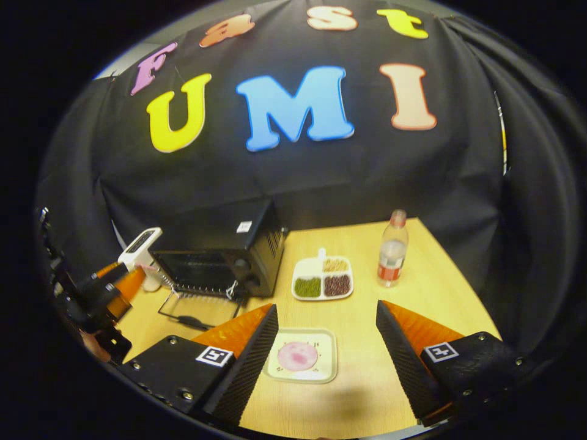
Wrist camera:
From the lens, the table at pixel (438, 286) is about 0.37 m away.
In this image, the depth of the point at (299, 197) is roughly 0.64 m.
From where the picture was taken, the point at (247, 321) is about 0.12 m away.
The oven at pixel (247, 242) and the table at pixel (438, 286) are 0.48 m apart.
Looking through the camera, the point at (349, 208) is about 0.65 m away.
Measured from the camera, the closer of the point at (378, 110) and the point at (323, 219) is the point at (378, 110).
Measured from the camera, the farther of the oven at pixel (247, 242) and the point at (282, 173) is the point at (282, 173).
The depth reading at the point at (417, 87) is 0.39 m.
